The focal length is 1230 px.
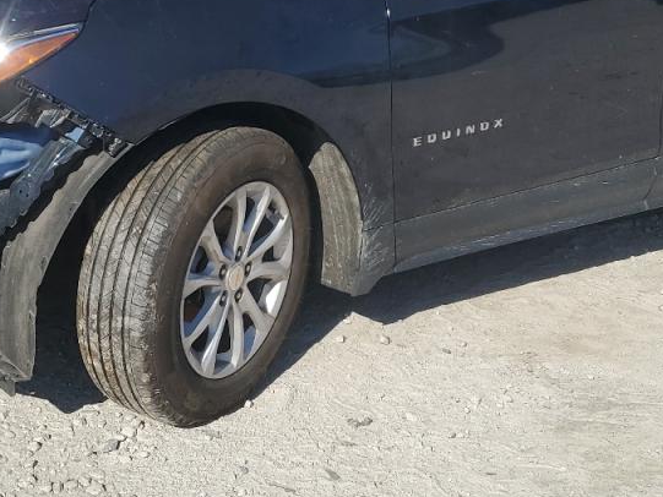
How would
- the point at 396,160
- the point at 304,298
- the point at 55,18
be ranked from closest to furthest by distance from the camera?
the point at 55,18, the point at 396,160, the point at 304,298

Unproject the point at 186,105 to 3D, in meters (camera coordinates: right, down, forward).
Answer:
(-0.37, -0.37, 3.12)

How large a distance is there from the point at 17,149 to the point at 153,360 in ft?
2.16

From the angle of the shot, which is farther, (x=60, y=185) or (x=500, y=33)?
(x=500, y=33)

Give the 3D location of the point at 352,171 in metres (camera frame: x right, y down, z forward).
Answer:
(0.06, -0.22, 3.53)

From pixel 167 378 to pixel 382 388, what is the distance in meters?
0.78

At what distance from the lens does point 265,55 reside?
324 centimetres

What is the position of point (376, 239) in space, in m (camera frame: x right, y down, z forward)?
(0.13, -0.03, 3.65)

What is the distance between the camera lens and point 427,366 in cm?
395

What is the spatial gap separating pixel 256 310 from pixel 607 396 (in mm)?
1127

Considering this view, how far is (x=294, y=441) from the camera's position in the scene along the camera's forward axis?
11.5 feet

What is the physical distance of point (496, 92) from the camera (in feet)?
12.3

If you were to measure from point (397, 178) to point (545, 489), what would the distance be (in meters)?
0.96

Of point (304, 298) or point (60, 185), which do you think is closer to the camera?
point (60, 185)

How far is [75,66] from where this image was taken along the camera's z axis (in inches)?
117

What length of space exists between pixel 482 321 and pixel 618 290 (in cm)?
64

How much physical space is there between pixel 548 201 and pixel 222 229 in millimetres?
1225

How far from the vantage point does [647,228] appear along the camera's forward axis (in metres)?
5.27

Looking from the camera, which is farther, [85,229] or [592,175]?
[592,175]

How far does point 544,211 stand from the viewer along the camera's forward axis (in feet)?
13.3

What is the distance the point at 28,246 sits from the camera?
304 centimetres

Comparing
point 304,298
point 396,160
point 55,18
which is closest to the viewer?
point 55,18

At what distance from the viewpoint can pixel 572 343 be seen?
4.15 m
